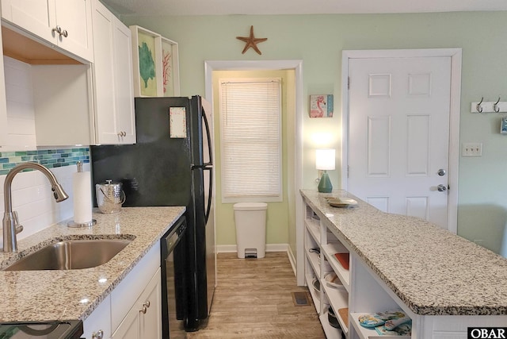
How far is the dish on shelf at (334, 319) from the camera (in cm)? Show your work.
Edge pixels: (329, 305), (339, 329)
Real span: about 16.2 cm
Span in pixels = sqrt((339 - 329)^2 + (329 - 305)^2) = 26 px
Focal length: about 330 px
Distance from the camera = focal length * real span / span in pixels = 330 * 16.2 / 26 = 205.6 cm
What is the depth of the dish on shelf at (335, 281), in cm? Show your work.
Edge pixels: (330, 272), (340, 288)
Real span: about 12.0 cm
Span in pixels = sqrt((340 - 330)^2 + (288 - 272)^2) = 19 px
Distance from the camera = focal length * real span / span in pixels = 330 * 12.0 / 19 = 208.4 cm
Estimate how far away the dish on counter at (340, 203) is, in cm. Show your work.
Edge pixels: (326, 202), (357, 203)
Real span: about 20.8 cm
Span in pixels = sqrt((357 - 326)^2 + (203 - 202)^2) = 31 px
Distance from the camera = focal length * real span / span in pixels = 330 * 20.8 / 31 = 221.4 cm
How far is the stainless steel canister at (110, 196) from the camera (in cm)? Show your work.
Edge pixels: (110, 179), (110, 213)
Real span: about 21.6 cm
Span in pixels = 213 - 179 = 34 px
Distance from the camera = focal length * real span / span in pixels = 330 * 21.6 / 34 = 209.6 cm
